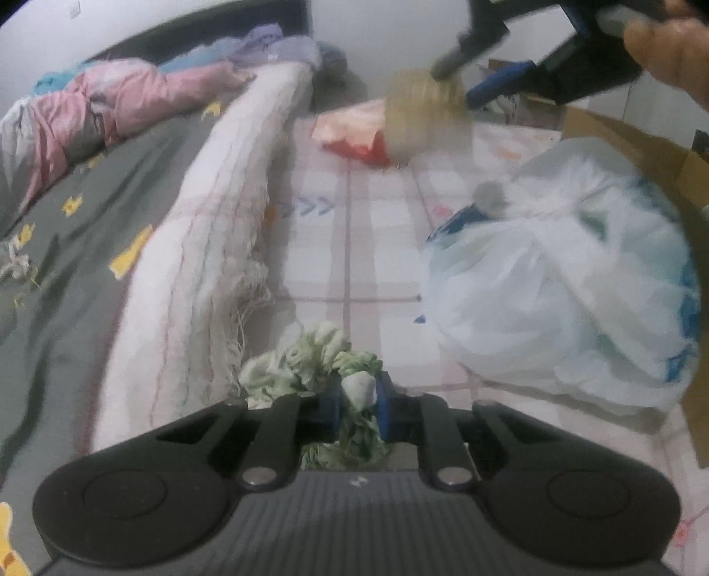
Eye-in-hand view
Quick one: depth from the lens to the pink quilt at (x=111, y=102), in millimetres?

532 mm.

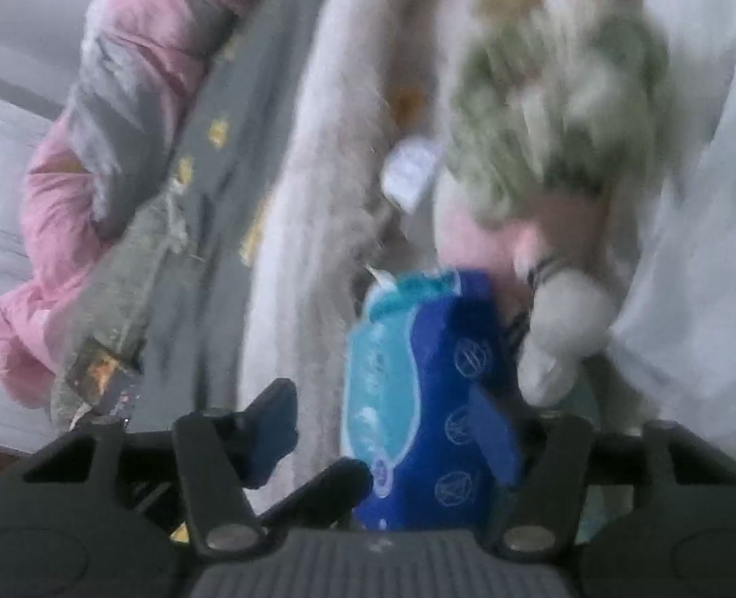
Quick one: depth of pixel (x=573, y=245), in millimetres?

144 mm.

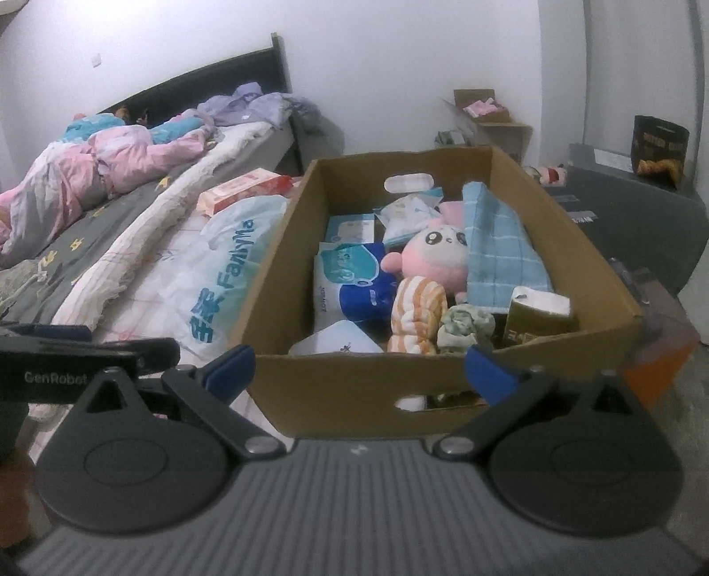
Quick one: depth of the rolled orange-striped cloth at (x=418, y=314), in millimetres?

275 mm.

